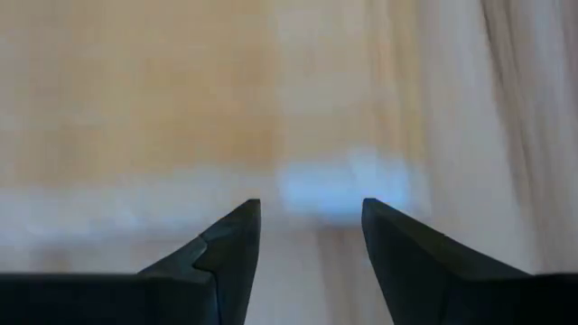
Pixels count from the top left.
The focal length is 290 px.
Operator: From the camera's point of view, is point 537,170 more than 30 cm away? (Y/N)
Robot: N
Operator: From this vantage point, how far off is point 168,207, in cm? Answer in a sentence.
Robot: In camera coordinates, point 168,207 has a depth of 13.8 cm.
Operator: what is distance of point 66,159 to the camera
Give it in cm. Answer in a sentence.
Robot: The camera sees point 66,159 at a depth of 13.7 cm.
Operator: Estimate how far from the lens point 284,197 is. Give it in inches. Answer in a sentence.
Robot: Point 284,197 lies at roughly 5.5 in from the camera.
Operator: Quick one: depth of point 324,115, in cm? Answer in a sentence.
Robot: Point 324,115 appears at a camera distance of 13.7 cm.
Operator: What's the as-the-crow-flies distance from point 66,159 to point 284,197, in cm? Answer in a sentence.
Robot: The vector from point 66,159 to point 284,197 has a length of 10.4 cm.
